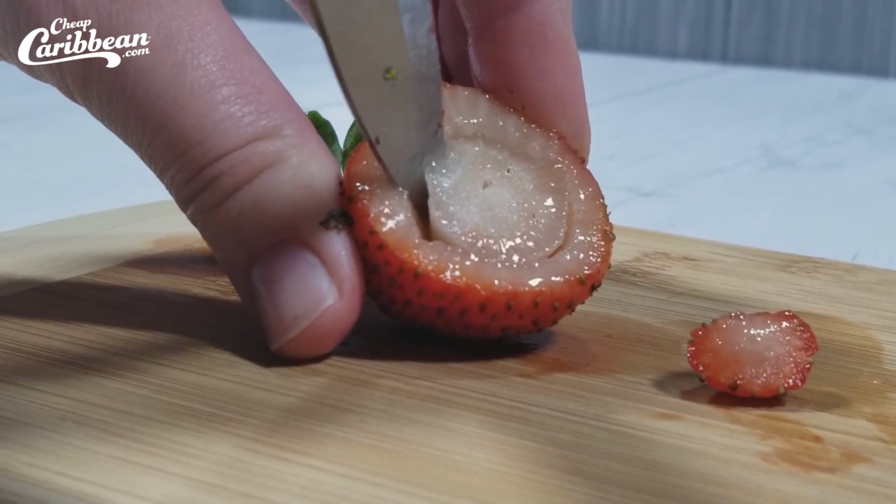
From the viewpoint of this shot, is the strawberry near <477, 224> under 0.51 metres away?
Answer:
yes
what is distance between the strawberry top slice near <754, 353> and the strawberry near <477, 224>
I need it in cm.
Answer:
4.3
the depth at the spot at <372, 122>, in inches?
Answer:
8.5
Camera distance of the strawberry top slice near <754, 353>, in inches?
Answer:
8.3
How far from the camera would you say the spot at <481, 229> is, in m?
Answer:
0.223
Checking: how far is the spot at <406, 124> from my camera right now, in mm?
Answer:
220
